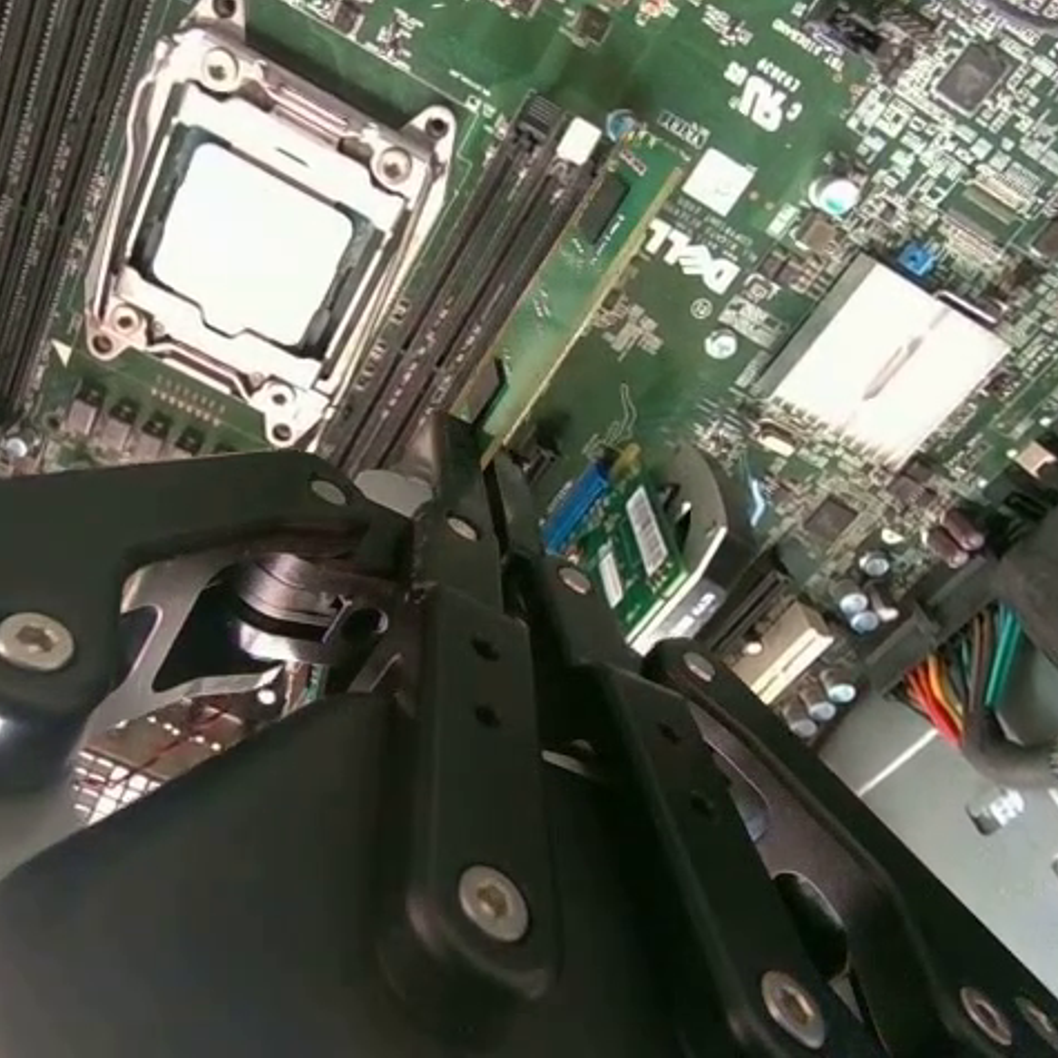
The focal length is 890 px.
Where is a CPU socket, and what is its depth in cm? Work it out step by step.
Position in the image: (275, 212)
Edge pixels: (178, 370), (318, 89)
Size in pixels = √((318 - 178)² + (370 - 89)²) = 314 px
Real size ≈ 8.3 cm
Distance = focal length × real size / size in pixels = 890 × 8.3 / 314 = 23.5 cm
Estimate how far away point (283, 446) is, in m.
0.260
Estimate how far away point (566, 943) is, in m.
0.073
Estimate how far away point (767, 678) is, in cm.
27.3
